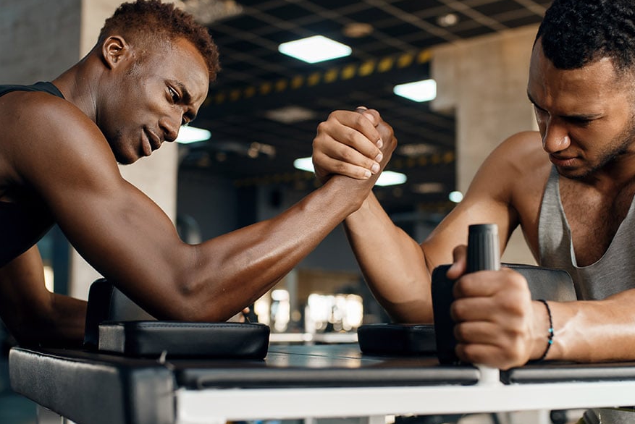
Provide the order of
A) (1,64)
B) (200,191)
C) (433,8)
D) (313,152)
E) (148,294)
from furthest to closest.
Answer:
(200,191), (433,8), (1,64), (313,152), (148,294)

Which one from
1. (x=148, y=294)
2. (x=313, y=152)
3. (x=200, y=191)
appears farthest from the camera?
(x=200, y=191)

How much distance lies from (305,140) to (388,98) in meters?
2.62

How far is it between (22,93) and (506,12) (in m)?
6.69

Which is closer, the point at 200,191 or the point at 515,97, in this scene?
the point at 515,97

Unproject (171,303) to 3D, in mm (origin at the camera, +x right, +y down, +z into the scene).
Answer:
(-190, 119, 1078)

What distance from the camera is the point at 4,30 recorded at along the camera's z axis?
491 centimetres

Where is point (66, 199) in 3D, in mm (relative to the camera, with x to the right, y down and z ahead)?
(-350, -18, 1158)

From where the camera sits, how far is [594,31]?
1.29 metres

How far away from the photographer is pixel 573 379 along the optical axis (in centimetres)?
83

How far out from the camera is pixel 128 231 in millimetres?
1119

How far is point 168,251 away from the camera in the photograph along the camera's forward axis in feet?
3.61

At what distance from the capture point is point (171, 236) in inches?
44.5

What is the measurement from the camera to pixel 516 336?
792mm

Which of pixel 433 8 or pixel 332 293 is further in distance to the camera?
pixel 332 293

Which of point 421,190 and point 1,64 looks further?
point 421,190

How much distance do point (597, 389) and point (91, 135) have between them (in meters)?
0.75

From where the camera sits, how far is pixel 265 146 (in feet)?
42.8

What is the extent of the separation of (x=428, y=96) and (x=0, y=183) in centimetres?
904

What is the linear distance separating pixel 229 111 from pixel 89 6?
19.6 feet

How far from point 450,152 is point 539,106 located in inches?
486

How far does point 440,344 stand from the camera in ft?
2.83

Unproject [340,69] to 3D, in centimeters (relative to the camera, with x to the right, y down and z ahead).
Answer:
(25, -156, 905)
